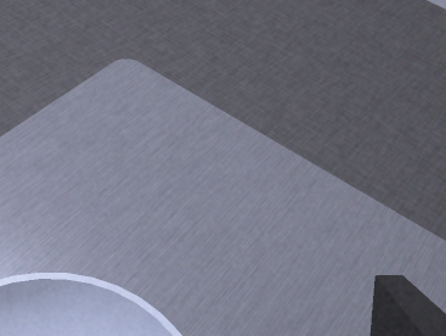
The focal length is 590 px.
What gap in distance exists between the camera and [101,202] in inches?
11.83

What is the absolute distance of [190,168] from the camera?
32.8cm

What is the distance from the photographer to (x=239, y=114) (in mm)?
367

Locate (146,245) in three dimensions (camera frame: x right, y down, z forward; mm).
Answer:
(-38, 38, 289)

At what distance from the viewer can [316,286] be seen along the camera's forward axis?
29.2 centimetres

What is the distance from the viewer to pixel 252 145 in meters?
0.350

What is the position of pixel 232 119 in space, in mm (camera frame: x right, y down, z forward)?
(6, -29, 362)

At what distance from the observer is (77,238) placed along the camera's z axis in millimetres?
283

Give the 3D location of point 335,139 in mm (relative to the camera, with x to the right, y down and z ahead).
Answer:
(69, -18, 368)

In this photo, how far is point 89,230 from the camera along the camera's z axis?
288 mm

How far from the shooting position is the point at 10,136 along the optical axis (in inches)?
12.55

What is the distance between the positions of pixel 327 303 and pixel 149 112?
150 millimetres

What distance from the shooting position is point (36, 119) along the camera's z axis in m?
0.331
